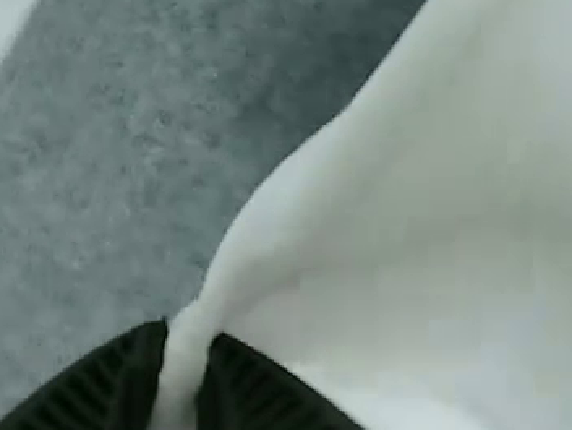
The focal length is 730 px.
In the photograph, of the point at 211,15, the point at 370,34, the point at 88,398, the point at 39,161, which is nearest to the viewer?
the point at 88,398

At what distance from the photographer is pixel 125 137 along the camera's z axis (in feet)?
0.855

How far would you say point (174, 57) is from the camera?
0.836 feet

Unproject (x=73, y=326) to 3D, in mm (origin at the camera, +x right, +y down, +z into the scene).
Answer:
(-78, 41, 264)

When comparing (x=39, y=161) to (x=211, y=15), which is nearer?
(x=211, y=15)

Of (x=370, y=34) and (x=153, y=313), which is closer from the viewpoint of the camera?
(x=370, y=34)

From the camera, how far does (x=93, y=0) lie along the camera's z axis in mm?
271

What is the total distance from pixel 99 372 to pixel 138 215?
0.147 m

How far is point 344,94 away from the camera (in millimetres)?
229

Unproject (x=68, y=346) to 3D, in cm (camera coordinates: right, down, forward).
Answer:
(-8.0, 4.8, 26.4)

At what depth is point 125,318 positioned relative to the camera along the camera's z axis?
0.255m

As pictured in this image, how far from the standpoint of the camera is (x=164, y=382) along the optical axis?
12.3cm

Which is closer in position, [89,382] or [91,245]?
[89,382]

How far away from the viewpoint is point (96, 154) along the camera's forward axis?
10.43 inches

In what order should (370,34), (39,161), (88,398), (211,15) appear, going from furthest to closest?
(39,161) → (211,15) → (370,34) → (88,398)

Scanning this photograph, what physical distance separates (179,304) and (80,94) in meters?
0.089

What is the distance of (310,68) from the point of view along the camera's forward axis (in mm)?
234

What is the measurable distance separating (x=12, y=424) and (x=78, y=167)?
18.2 centimetres

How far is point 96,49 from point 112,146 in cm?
3.8

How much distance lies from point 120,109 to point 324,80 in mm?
78

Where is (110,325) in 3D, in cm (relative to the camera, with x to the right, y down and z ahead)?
(-6.3, 4.0, 25.7)

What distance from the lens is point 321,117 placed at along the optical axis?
0.759 ft

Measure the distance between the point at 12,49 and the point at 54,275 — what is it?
0.307ft
